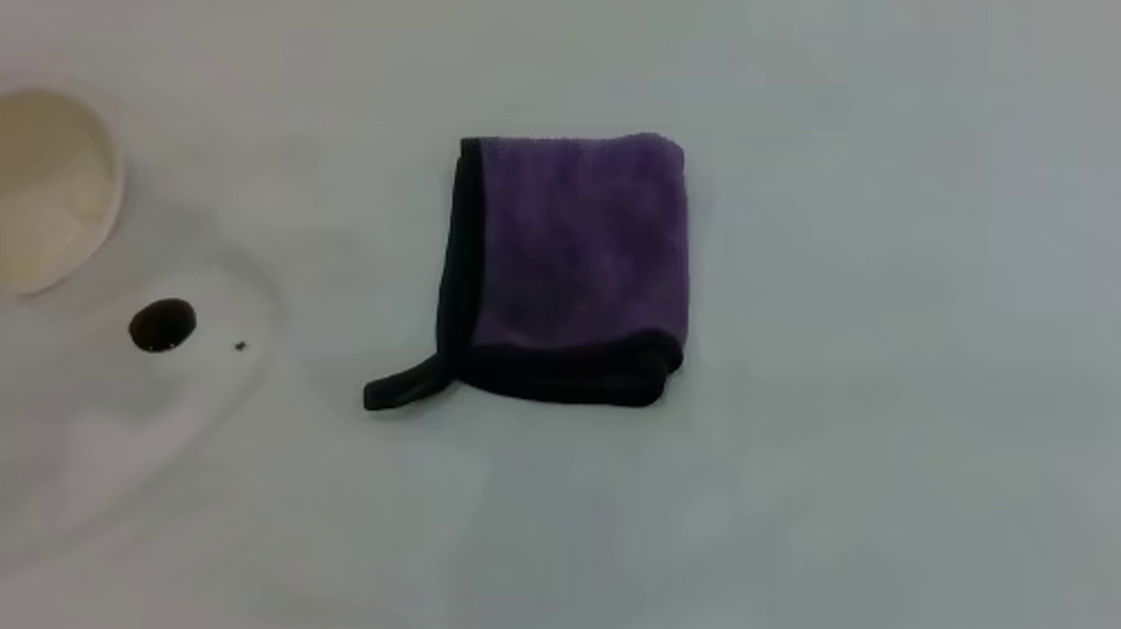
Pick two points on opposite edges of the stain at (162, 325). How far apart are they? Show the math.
Physical span ≈ 2.8 cm
Endpoints: (132, 341), (193, 310)
Span in pixels = √((193 - 132)² + (341 - 310)²) = 68 px
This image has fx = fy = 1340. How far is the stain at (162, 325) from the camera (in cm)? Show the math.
Distance = focal length × physical span / span in pixels = 1340 × 2.8 / 68 = 55.2 cm
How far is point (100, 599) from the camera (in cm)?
50.9
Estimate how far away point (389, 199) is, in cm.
60.7
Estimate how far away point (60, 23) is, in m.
0.665
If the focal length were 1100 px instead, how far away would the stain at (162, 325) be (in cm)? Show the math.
Distance = focal length × physical span / span in pixels = 1100 × 2.8 / 68 = 45.3 cm
